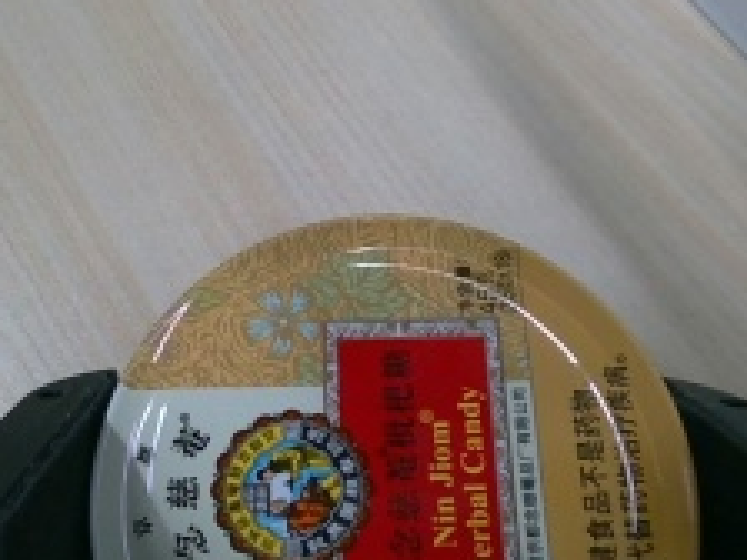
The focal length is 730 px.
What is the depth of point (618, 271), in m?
0.129
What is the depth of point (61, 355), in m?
0.126
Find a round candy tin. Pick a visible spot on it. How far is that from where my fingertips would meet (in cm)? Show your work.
Where the fingertips would meet: at (362, 401), depth ~ 11.2 cm
Round candy tin: at (398, 538), depth ~ 7.3 cm
Forward = object depth - fingertip depth = 7.3 - 11.2 = -3.9 cm
Right of the fingertips ~ 0.0 cm
Down from the fingertips ~ 1.1 cm
Straight-line distance = sqrt(forward**2 + right**2 + down**2) = sqrt((-3.9)**2 + 0.0**2 + 1.1**2) = 4.1 cm
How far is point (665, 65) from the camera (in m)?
0.141
